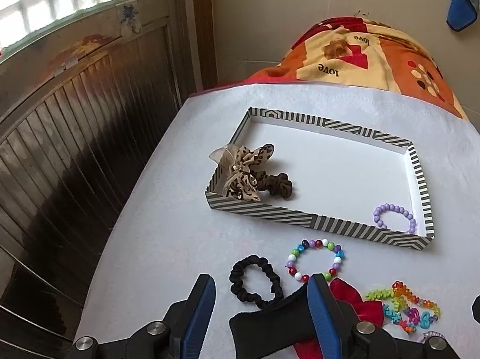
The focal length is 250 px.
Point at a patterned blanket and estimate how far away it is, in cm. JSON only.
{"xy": [344, 50], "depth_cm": 55.9}
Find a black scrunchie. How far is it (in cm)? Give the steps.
Pixel: (238, 270)
Endpoints: (234, 293), (274, 272)
Span in the image = √((274 − 234)² + (293 − 272)²) = 45 px
Physical span ≈ 5.3 cm
Distance = focal length × physical span ÷ span in the image = 250 × 5.3 ÷ 45 = 29.4 cm
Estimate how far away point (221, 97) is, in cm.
51.2
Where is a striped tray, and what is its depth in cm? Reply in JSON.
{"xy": [258, 209], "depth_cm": 33.4}
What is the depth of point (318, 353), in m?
0.23
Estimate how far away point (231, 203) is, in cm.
33.8
